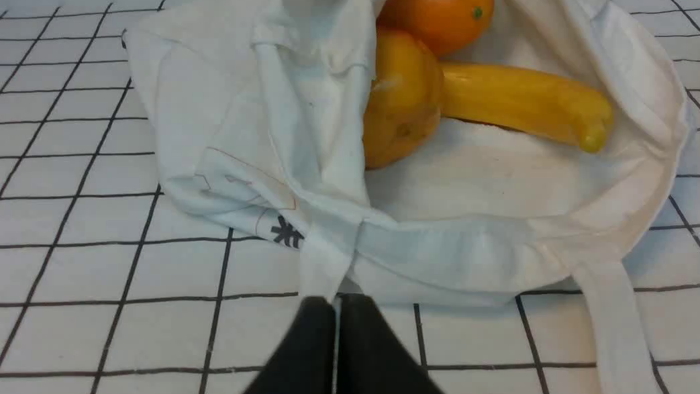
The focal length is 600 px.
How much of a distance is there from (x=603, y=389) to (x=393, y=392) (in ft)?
0.661

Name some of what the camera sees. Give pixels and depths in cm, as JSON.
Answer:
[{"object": "bag", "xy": [214, 110], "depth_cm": 31.2}, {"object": "strap", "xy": [321, 264], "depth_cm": 28.6}]

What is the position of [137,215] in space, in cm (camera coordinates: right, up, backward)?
(-11.9, -1.0, -33.7)

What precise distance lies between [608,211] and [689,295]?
0.175 feet

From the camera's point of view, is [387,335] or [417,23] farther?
[417,23]

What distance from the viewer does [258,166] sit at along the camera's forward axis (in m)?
0.302

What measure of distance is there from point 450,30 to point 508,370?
0.600 ft

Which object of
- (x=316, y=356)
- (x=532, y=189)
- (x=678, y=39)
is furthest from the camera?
(x=678, y=39)

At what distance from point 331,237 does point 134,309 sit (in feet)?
0.335

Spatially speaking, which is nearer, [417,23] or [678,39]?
[417,23]

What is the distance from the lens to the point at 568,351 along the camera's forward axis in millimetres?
274

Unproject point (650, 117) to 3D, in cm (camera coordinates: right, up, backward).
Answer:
(15.4, 4.1, -32.0)

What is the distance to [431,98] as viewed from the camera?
0.334m

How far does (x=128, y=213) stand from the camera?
1.109ft

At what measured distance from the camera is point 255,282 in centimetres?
30.3

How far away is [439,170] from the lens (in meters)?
0.357

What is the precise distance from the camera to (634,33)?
33.5 centimetres

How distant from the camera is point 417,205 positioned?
13.27 inches
